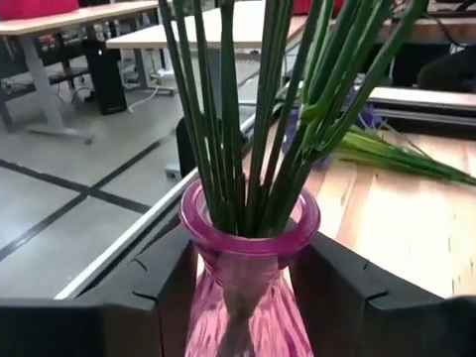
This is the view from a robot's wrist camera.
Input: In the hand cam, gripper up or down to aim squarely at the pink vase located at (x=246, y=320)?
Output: Down, in the image.
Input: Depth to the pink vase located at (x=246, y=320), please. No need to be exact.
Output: Close to 4in.
